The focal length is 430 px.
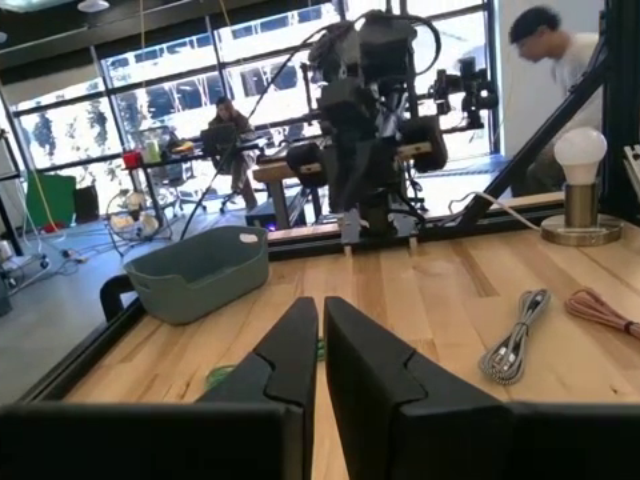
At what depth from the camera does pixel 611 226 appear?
0.644 metres

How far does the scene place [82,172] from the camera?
15.020 feet

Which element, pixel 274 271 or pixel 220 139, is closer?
pixel 274 271

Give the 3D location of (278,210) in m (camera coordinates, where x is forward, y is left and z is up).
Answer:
(2.172, 0.217, 0.151)

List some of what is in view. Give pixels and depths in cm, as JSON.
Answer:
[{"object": "table", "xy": [412, 300], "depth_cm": 55.2}]

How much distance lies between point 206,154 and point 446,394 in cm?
395.8

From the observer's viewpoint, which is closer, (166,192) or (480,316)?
(480,316)

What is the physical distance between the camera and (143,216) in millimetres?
4045

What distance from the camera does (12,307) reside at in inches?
127.84

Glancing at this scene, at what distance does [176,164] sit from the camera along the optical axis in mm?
3971

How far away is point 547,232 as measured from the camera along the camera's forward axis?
2.188 ft

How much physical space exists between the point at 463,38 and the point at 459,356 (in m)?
4.668

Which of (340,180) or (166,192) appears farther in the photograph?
(166,192)

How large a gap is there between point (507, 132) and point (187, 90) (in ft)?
10.670

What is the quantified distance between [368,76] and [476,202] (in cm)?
31.7

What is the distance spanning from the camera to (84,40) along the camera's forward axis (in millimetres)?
4269

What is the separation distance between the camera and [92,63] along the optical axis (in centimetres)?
434.0

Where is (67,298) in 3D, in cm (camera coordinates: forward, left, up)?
(324.1, 200.6, -46.0)
